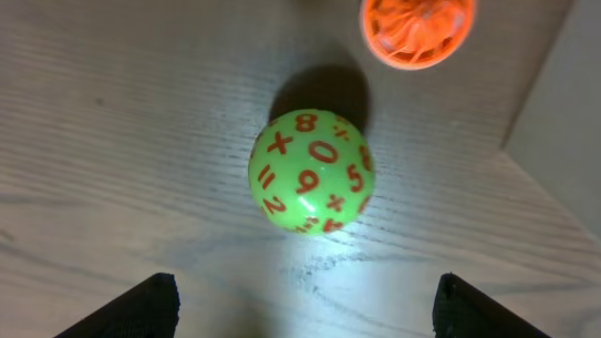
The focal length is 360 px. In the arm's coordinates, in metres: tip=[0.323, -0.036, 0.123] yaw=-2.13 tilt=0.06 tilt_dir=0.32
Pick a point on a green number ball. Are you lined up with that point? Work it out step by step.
Green number ball: pixel (312, 165)
Going straight down, the gripper lands at: (304, 177)
Offset right in the picture ≈ 0.003 m
Offset up in the picture ≈ 0.004 m
Picture right, in the arm's axes = (cos(yaw), sin(yaw)) = (cos(-2.13), sin(-2.13)) = (-0.531, -0.848)
Picture up, in the arm's axes = (-sin(yaw), cos(yaw)) = (0.848, -0.531)
Move = offset right × picture right + offset up × picture up = 0.003 × (-0.531, -0.848) + 0.004 × (0.848, -0.531) = (0.002, -0.005) m
Goal = tip + move = (0.323, -0.036) + (0.002, -0.005) = (0.325, -0.041) m
Distance to move = √(0.002² + (-0.005)²) = 0.005 m
Lined up (within 0.02 m)? 0.005 < 0.02, so yes
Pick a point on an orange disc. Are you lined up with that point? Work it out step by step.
Orange disc: pixel (418, 6)
Going straight down, the gripper lands at: (304, 177)
Offset right in the picture ≈ 0.049 m
Offset up in the picture ≈ 0.070 m
Picture right, in the arm's axes = (cos(yaw), sin(yaw)) = (cos(-2.13), sin(-2.13)) = (-0.531, -0.848)
Picture up, in the arm's axes = (-sin(yaw), cos(yaw)) = (0.848, -0.531)
Move = offset right × picture right + offset up × picture up = 0.049 × (-0.531, -0.848) + 0.070 × (0.848, -0.531) = (0.033, -0.079) m
Goal = tip + move = (0.323, -0.036) + (0.033, -0.079) = (0.356, -0.115) m
Distance to move = √(0.033² + (-0.079)²) = 0.086 m
Lined up (within 0.02 m)? 0.086 ≥ 0.02, so no
